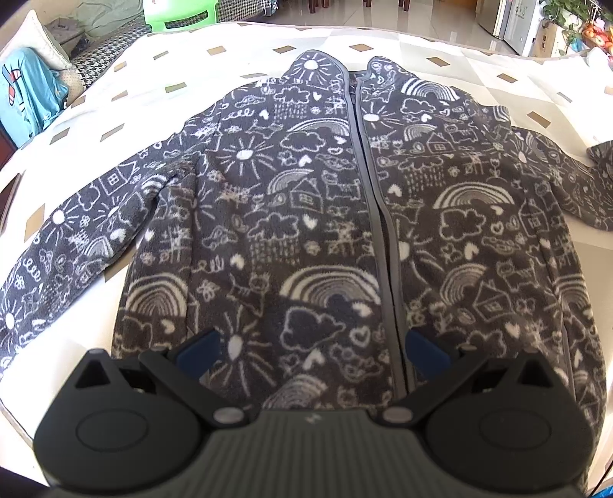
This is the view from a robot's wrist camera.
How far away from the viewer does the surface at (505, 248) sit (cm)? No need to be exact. around 19 centimetres
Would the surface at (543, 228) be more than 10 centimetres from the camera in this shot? yes
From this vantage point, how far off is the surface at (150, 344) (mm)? around 172 millimetres
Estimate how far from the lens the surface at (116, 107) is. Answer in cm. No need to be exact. around 40 centimetres
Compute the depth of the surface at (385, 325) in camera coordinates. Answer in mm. around 173 millimetres
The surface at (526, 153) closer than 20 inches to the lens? yes
